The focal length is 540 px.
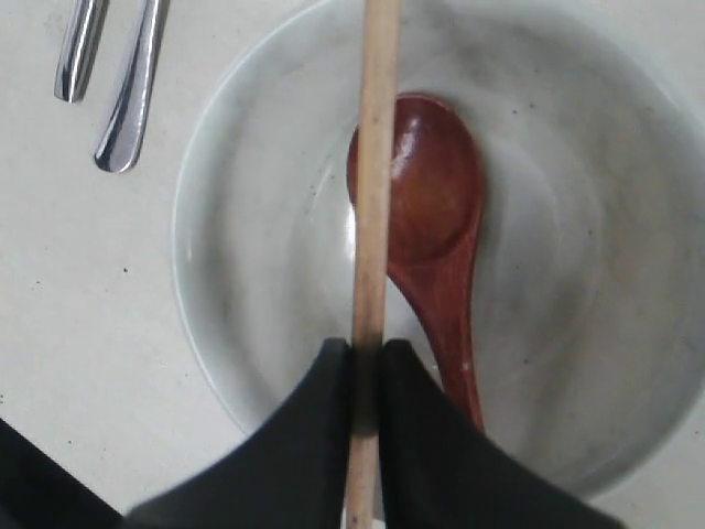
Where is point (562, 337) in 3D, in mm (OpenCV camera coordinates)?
(60, 27, 155)

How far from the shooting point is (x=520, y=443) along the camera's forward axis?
140mm

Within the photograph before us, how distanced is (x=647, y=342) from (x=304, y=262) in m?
0.099

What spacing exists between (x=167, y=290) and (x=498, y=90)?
0.464 ft

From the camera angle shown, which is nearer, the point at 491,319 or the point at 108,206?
the point at 491,319

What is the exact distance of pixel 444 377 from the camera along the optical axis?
0.138 meters

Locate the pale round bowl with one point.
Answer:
(193, 231)

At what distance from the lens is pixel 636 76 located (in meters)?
0.105

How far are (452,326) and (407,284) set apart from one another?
1.7 cm

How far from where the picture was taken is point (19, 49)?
216mm

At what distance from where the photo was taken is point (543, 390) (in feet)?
0.491

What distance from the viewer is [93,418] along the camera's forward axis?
235 mm

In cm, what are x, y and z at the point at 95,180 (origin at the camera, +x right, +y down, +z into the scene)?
(-10.1, -2.4, 21.4)

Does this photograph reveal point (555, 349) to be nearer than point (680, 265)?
No

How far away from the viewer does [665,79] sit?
0.102 m

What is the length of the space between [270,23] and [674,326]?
147 millimetres

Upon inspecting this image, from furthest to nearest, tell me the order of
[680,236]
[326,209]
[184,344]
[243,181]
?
[184,344]
[326,209]
[243,181]
[680,236]

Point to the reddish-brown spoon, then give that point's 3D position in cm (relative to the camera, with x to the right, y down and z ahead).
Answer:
(430, 198), at (2.2, -1.2, 14.9)

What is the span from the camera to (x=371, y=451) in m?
0.118
